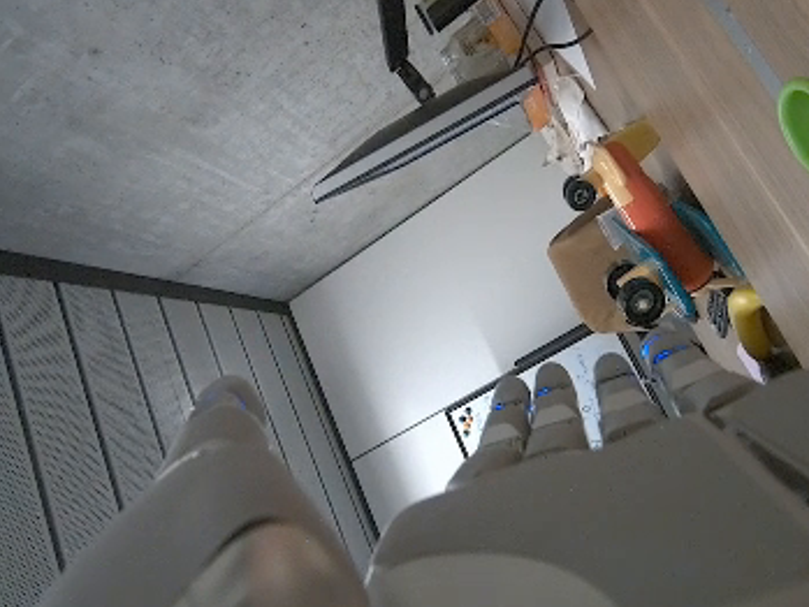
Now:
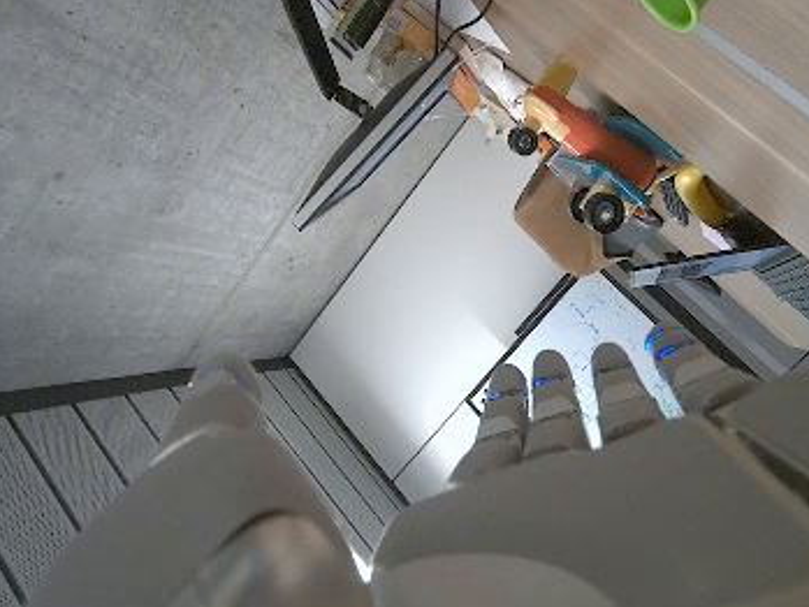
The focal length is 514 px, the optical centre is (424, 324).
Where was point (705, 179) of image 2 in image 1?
[762, 310]
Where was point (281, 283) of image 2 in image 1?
[299, 232]
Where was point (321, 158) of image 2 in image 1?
[372, 123]
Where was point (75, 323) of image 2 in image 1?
[78, 204]
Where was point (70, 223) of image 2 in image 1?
[96, 104]
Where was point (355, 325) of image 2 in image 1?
[362, 297]
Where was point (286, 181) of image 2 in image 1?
[330, 134]
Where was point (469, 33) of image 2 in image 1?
[560, 53]
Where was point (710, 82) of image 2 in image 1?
out of view
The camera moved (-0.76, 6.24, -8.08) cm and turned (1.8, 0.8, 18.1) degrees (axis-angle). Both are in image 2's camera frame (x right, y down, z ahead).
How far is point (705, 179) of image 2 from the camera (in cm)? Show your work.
Match in image 1: (762, 310)
Lens distortion: small, but non-square pixels can throw off triangulation
Depth by eye ~ 73.5 cm
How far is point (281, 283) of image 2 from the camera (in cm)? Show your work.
Match in image 1: (299, 232)
Lens distortion: small
Corrected for the turn = (299, 232) rotated by (-1.8, -0.8, -18.1) degrees = (272, 292)
Shift in x = 272 - 281 = -9 px, too small to triangulate
Depth by eye ~ 236.8 cm
